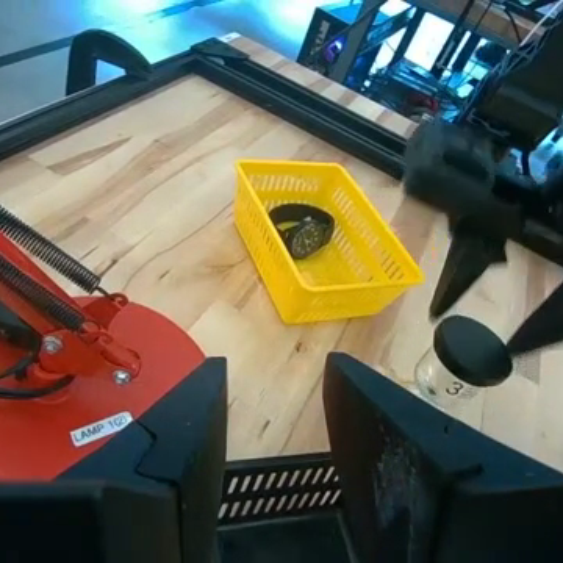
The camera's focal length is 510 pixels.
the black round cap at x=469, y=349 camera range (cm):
28.4
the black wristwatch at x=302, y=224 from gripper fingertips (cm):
33.5
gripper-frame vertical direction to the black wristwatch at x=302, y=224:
down
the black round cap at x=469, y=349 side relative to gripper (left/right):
right
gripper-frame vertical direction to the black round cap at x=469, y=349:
down
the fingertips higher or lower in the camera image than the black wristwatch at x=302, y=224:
lower
